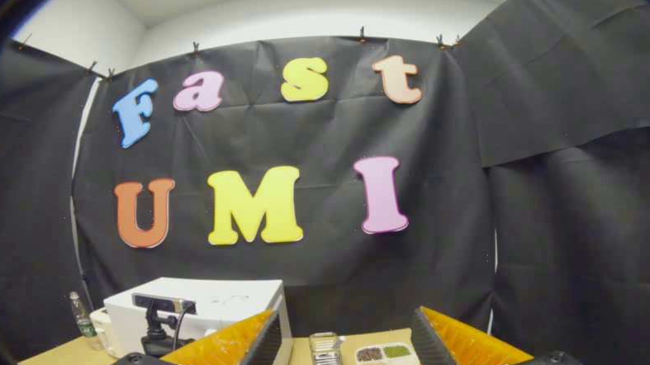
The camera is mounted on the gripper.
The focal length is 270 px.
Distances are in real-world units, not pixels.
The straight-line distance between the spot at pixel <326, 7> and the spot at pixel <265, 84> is 27.7 inches.
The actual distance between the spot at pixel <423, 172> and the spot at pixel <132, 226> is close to 46.8 inches.
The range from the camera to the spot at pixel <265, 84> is 40.6 inches.
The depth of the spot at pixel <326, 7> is 46.5 inches.
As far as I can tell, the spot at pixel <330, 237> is 35.5 inches from the camera.
